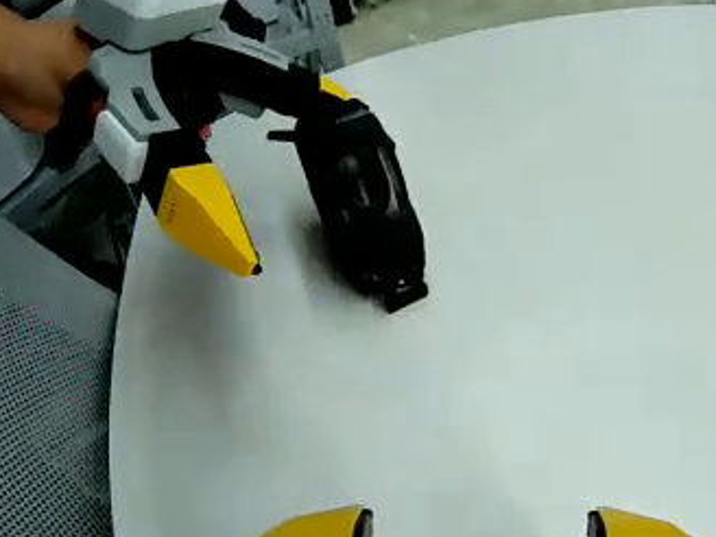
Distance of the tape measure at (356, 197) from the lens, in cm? Around 23.6 cm.
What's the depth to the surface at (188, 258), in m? Around 0.329 m.
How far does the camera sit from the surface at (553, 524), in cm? Around 13.8 cm.
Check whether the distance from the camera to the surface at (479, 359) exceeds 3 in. Yes.
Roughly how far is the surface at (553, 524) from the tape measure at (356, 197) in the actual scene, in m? Around 0.176 m.
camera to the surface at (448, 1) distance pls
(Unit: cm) Around 315.7 cm.
